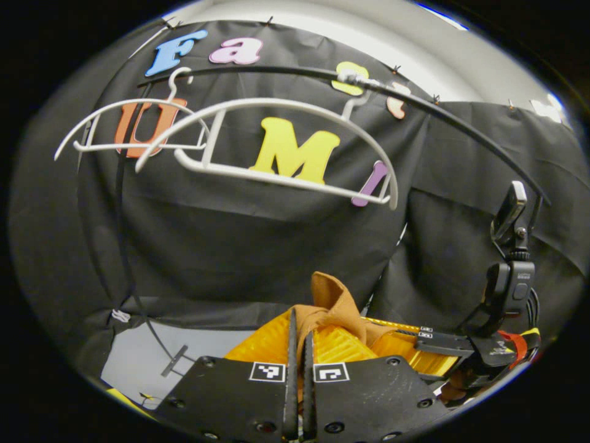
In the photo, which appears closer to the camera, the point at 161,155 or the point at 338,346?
the point at 338,346

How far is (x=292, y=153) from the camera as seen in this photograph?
706mm

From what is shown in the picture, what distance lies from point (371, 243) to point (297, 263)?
16.23 inches

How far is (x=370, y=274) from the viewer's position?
1.094m

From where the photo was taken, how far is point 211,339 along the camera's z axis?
91.4cm

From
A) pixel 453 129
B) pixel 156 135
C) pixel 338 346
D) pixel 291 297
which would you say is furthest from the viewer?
pixel 291 297

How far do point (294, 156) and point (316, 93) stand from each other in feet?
1.038

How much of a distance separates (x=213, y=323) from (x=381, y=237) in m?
1.162

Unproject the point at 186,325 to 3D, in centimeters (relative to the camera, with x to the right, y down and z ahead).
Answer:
(-68.7, 72.5, 92.7)

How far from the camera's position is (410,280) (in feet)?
3.388

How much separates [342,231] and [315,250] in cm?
17.0

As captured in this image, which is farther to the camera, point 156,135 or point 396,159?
point 396,159

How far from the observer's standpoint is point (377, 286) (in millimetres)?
1139

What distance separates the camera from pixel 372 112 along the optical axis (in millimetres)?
730

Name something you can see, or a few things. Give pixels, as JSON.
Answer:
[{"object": "white hanger", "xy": [267, 141]}, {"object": "black rail", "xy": [458, 120]}]

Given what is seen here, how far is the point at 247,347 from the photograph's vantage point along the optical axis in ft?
0.258

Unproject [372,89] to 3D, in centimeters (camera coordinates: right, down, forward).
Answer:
(8.7, -17.4, 16.5)

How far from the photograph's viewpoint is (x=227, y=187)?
70.0 centimetres
